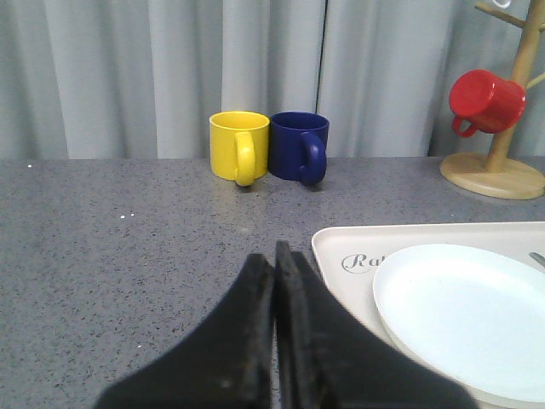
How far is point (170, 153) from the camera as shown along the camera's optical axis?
0.679 meters

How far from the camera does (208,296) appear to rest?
0.387 meters

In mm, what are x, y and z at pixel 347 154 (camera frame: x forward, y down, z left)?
(720, -53, -129)

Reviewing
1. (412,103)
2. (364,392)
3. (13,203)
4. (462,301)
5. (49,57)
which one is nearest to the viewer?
(364,392)

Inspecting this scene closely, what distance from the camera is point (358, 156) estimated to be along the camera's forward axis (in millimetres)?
725

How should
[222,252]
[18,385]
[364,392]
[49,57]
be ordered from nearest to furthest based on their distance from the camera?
[364,392] → [18,385] → [222,252] → [49,57]

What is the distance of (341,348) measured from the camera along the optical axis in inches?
2.78

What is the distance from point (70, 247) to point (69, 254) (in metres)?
0.013

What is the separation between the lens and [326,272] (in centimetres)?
42.5

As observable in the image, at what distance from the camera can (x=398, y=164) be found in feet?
2.263

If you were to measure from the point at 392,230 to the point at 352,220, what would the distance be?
0.053 meters

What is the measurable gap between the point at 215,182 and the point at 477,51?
46.0cm

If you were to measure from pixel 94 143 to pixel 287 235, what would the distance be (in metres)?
0.367

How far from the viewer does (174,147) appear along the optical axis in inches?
26.56

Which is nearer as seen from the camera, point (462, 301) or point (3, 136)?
point (462, 301)

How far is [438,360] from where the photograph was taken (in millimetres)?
330

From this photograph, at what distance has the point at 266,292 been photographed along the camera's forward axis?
9.8cm

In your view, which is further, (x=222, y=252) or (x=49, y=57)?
(x=49, y=57)

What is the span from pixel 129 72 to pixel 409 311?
0.518 meters

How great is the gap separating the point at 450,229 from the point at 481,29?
34.7 cm

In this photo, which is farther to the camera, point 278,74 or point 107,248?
point 278,74

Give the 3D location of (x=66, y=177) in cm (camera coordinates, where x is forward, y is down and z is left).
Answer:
(60.4, -1.1, 29.7)

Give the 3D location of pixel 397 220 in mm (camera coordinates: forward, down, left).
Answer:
(527, 44, -156)
